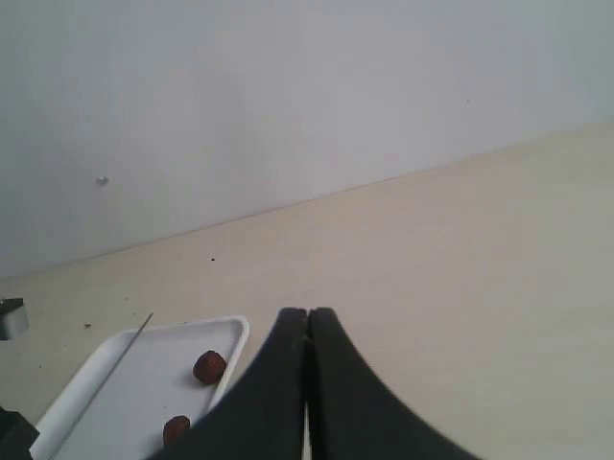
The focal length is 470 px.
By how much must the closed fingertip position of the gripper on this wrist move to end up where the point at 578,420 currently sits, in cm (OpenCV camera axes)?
(16.9, 9.7, 17.4)

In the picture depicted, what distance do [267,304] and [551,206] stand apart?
318 millimetres

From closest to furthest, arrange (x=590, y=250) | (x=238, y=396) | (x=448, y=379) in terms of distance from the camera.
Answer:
(x=238, y=396) → (x=448, y=379) → (x=590, y=250)

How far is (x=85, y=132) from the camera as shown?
2.287 ft

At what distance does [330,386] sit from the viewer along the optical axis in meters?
0.08

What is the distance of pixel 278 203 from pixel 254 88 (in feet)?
0.59

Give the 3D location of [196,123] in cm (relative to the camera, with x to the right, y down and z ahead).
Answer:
(-15.5, -12.6, 67.3)

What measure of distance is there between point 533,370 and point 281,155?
446 mm

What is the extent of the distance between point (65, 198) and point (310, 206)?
39.4 centimetres

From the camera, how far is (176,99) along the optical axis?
65.8 centimetres

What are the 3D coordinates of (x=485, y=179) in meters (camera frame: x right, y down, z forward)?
(0.227, -0.040, 0.597)

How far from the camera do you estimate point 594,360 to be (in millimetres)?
327

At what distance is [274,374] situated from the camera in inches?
3.33

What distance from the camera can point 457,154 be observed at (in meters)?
0.66

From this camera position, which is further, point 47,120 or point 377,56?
point 47,120

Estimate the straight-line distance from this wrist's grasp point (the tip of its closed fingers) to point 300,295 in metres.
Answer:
0.39

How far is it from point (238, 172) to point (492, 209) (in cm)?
36.0

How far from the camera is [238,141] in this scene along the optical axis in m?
0.68

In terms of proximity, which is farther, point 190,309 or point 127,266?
point 127,266

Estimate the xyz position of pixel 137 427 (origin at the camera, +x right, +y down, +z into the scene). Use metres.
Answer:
(-0.144, 0.185, 0.409)

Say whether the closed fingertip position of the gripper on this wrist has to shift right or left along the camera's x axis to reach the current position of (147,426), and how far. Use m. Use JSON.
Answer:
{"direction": "left", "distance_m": 0.134}

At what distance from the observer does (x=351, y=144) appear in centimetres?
66.8

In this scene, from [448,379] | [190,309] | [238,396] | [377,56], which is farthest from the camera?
[377,56]

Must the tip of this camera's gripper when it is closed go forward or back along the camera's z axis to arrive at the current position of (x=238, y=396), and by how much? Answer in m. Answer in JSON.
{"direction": "back", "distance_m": 0.043}

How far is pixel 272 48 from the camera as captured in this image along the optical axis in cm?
61.2

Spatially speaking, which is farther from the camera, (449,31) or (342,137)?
(342,137)
